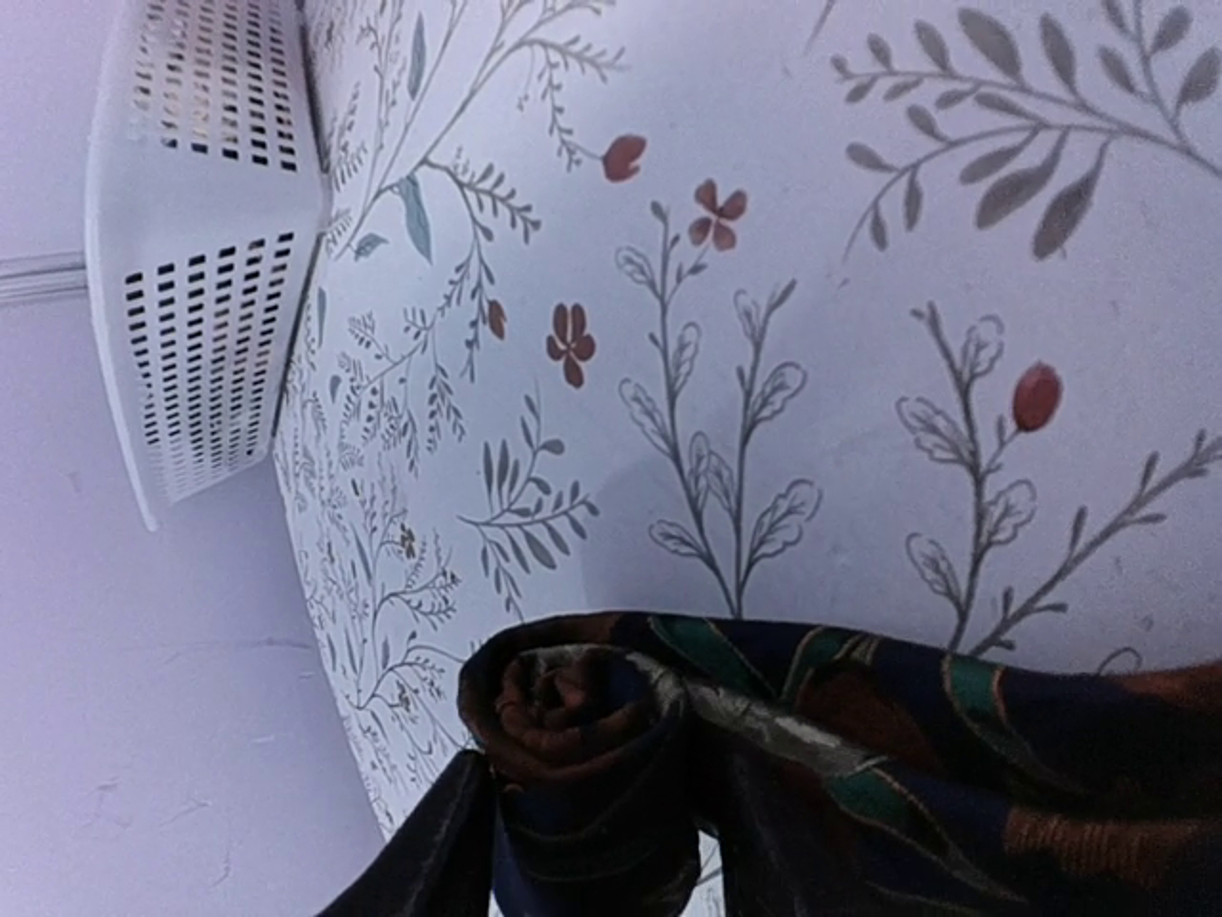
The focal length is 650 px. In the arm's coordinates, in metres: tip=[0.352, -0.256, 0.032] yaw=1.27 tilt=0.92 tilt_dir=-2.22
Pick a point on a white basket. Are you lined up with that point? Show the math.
White basket: pixel (205, 199)
Where the gripper would land if lowered vertically: (607, 778)
Error right in the image ≈ -0.205 m
Error up in the image ≈ 0.129 m
Image right, in the arm's axes = (cos(yaw), sin(yaw)) = (cos(1.27), sin(1.27)) = (0.296, 0.955)
Image up, in the arm's axes = (-sin(yaw), cos(yaw)) = (-0.955, 0.296)
Move = error right × image right + error up × image up = -0.205 × (0.296, 0.955) + 0.129 × (-0.955, 0.296) = (-0.184, -0.158) m
Goal = tip + move = (0.352, -0.256) + (-0.184, -0.158) = (0.168, -0.414) m
Distance to move = √((-0.184)² + (-0.158)²) = 0.243 m
Lined up (within 0.02 m)? 0.243 ≥ 0.02, so no
